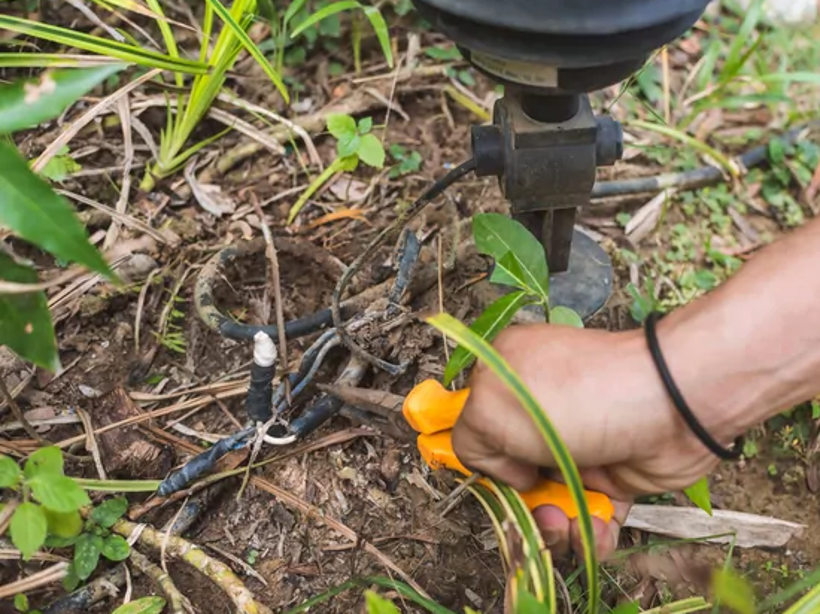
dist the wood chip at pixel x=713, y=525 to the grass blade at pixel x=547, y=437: 0.164 m
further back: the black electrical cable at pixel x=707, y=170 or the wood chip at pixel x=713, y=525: the black electrical cable
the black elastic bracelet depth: 0.442 m
